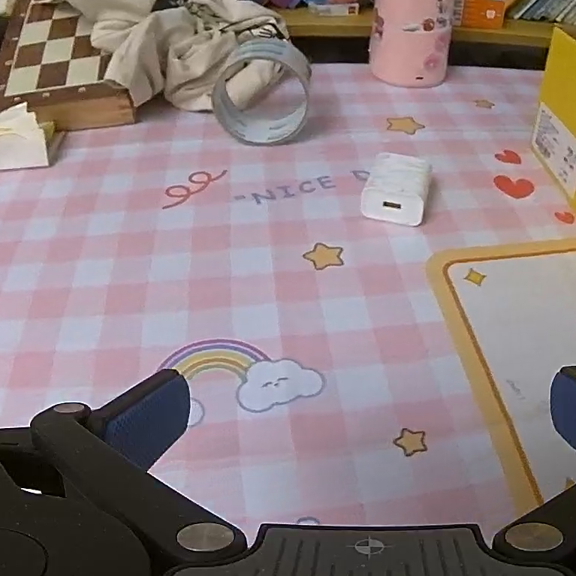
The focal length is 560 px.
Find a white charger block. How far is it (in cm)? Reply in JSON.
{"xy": [395, 189], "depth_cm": 39.3}
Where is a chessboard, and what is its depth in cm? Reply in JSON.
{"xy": [55, 58], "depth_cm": 46.0}
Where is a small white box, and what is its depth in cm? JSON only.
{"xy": [10, 144], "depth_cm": 41.3}
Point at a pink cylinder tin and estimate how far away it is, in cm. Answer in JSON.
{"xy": [416, 9], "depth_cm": 54.6}
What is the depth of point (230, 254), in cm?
36.4
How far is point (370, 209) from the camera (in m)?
0.402
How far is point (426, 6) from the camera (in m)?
0.544
